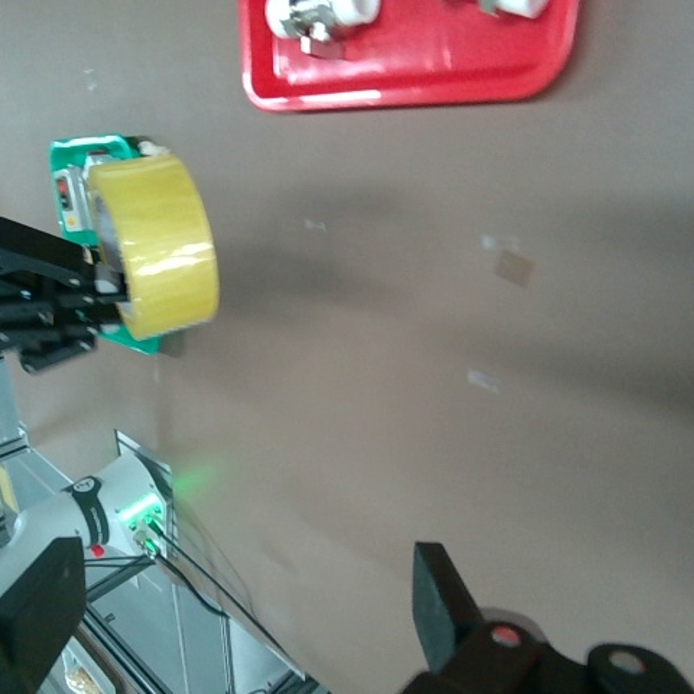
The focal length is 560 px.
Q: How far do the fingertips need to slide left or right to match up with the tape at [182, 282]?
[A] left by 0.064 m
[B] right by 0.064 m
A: [A] left by 0.064 m
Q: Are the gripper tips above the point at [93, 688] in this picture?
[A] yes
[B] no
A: [A] yes
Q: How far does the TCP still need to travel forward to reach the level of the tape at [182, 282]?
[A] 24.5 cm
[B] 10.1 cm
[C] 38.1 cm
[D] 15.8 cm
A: [A] 24.5 cm
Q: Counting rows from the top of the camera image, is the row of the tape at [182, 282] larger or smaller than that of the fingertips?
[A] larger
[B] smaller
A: [B] smaller
